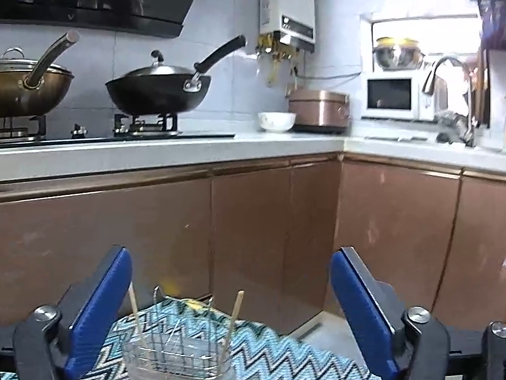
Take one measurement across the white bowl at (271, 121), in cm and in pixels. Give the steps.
Actual span ~ 16.2 cm
Edge pixels: (259, 122), (294, 122)
Span in pixels = 294 - 259 = 35 px
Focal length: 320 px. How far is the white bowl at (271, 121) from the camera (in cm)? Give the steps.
Distance from the camera = focal length * actual span / span in pixels = 320 * 16.2 / 35 = 148.1 cm
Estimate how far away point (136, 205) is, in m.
0.579
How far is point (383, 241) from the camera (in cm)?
99.5
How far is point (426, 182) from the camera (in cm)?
87.2
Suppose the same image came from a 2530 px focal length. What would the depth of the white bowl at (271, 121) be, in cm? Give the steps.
Distance from the camera = focal length * actual span / span in pixels = 2530 * 16.2 / 35 = 1171.0 cm
